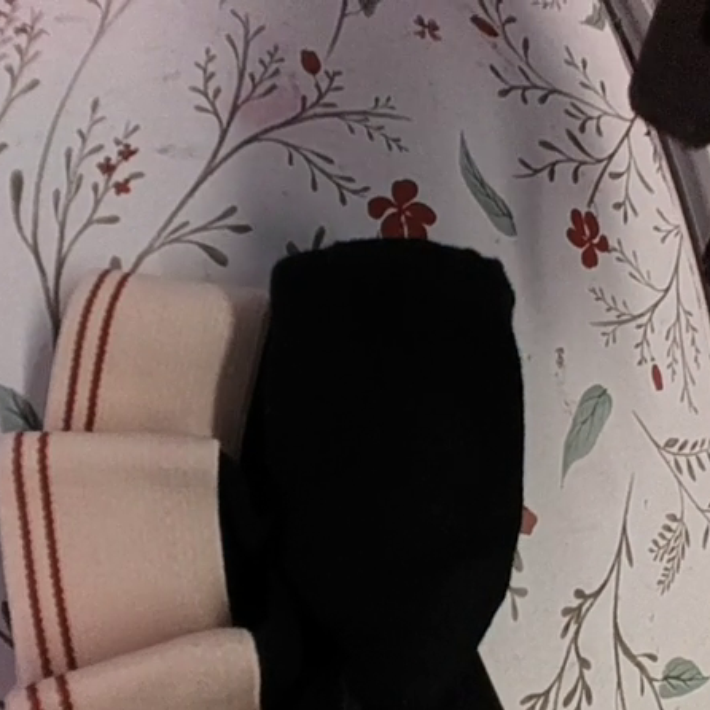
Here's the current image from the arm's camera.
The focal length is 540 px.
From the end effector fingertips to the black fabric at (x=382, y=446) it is 0.045 m.
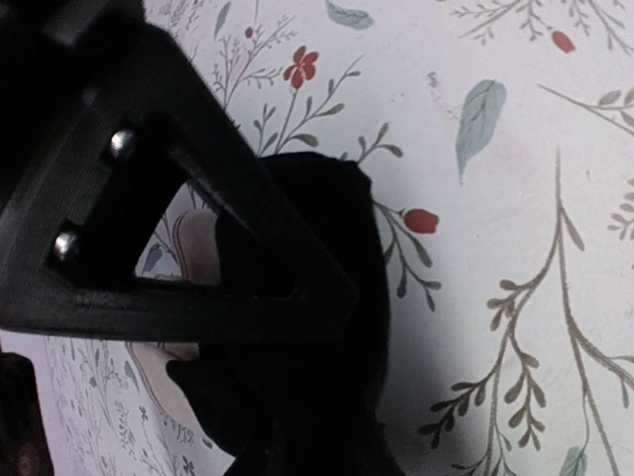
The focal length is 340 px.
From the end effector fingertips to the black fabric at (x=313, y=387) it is 0.017 m.
